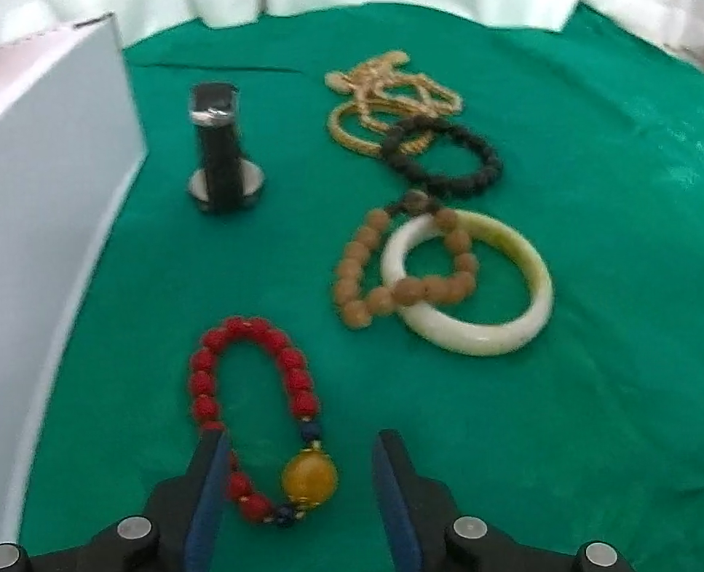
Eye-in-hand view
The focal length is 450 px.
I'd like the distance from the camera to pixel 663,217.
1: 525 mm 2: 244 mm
2: 244 mm
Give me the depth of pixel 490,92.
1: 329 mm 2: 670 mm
1: 329 mm
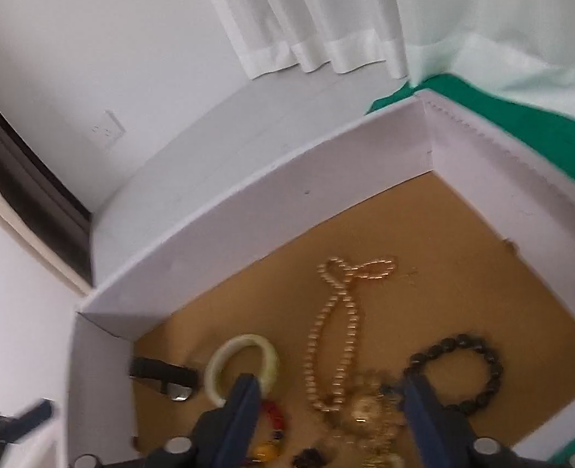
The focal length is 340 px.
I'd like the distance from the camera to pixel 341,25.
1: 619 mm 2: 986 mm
1: 619 mm
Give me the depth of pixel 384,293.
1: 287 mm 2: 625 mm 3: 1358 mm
1: 287 mm
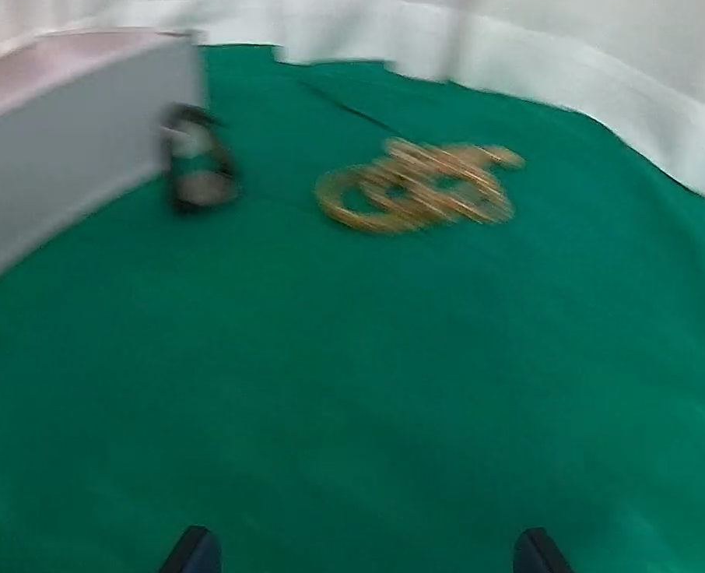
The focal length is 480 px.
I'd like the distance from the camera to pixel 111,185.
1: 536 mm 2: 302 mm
2: 302 mm
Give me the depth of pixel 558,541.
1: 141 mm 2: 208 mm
1: 141 mm
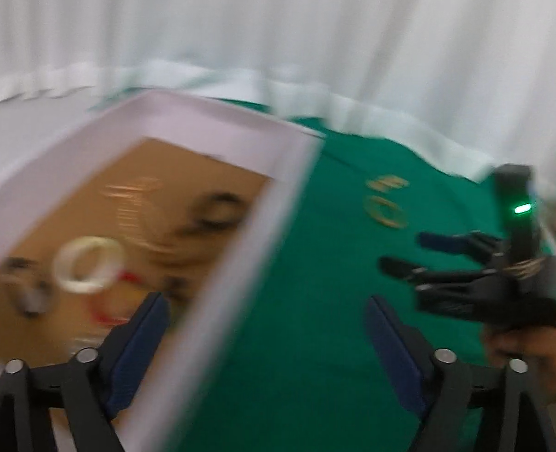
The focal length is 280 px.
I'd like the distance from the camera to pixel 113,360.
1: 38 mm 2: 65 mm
2: 65 mm
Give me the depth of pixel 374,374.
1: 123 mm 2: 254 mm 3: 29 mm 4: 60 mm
2: 254 mm
